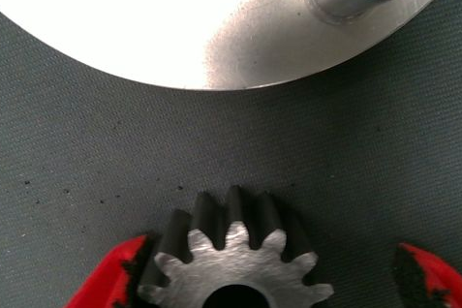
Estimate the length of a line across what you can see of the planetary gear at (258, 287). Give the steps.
Physical size ≈ 4.0 cm
Edges: (138, 292), (330, 285)
Size in the image = sqrt((330 - 138)^2 + (292 - 285)^2) = 192 px
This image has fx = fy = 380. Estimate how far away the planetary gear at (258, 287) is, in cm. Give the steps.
Distance from the camera = focal length * physical size / size in the image = 380 * 4.0 / 192 = 7.9 cm
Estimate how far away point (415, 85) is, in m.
0.093
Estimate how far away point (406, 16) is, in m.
0.083
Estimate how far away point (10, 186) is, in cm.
9.4
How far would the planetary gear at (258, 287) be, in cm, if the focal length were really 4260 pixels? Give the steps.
Distance from the camera = focal length * physical size / size in the image = 4260 * 4.0 / 192 = 88.8 cm
